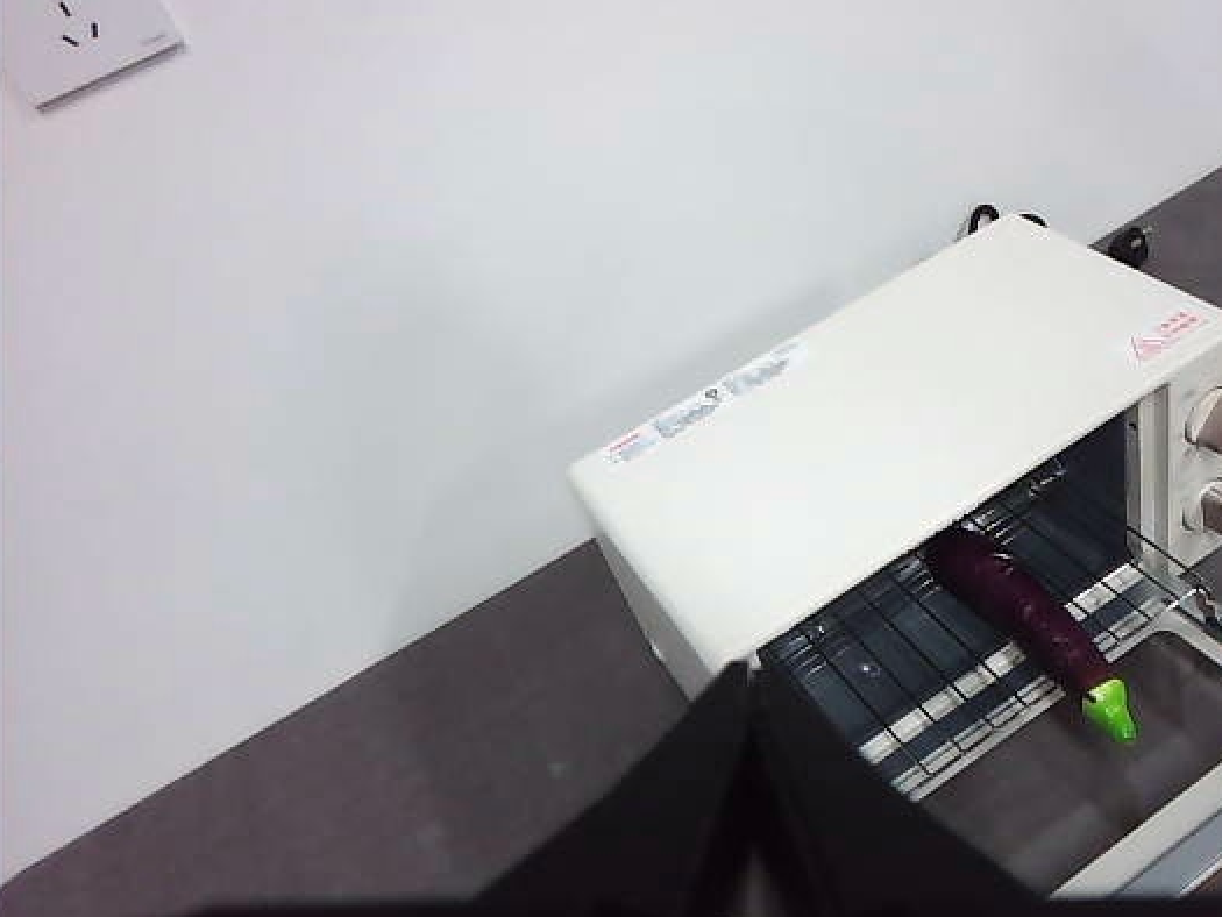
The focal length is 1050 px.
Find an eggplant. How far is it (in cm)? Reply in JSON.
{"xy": [969, 562], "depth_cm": 62.9}
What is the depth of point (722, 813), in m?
0.10
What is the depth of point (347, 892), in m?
0.73
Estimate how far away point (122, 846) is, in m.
0.82
